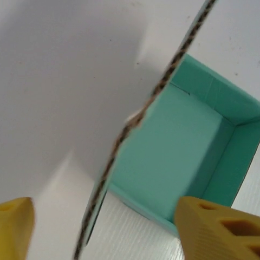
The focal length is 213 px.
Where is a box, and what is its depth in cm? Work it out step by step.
Position in the image: (168, 146)
Edge pixels: (148, 218), (234, 85)
Size in pixels = √((234 - 148)² + (218 - 85)²) = 158 px
True size ≈ 16.0 cm
Distance = focal length · true size / size in pixels = 213 · 16.0 / 158 = 21.6 cm
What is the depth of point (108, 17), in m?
0.261
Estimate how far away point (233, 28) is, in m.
0.282
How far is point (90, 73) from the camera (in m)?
0.240
